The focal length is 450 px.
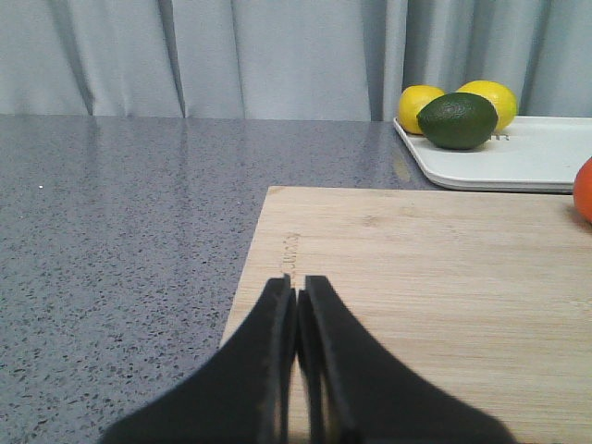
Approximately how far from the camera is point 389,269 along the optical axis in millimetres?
265

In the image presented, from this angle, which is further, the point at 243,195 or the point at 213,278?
the point at 243,195

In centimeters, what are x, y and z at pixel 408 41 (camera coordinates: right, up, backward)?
(16.0, 23.0, -65.5)

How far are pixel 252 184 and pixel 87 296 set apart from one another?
201 millimetres

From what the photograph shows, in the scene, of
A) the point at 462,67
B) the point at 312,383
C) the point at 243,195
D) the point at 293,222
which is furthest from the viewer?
the point at 462,67

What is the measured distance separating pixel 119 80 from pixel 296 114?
0.258m

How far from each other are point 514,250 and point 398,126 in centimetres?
32.8

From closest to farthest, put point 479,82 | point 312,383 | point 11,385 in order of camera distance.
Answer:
point 312,383, point 11,385, point 479,82

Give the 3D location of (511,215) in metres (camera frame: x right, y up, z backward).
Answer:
(0.159, -0.010, -0.338)

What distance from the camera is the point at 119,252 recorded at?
0.310 metres

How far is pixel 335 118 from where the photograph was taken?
679 millimetres

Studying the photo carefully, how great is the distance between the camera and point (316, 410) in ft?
0.292

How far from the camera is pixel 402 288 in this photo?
0.248 metres

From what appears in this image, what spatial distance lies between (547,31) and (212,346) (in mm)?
671

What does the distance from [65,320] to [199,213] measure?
0.145 m

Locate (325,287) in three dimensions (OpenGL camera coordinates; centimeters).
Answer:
(0.7, -2.2, -11.5)

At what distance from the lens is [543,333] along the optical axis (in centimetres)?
21.6

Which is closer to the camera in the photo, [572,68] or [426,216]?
[426,216]

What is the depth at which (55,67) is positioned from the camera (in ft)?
2.124

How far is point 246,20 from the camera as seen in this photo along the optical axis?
2.051 ft

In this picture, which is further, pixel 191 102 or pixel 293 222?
pixel 191 102

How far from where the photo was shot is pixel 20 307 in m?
0.253

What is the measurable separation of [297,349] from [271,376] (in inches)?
1.65
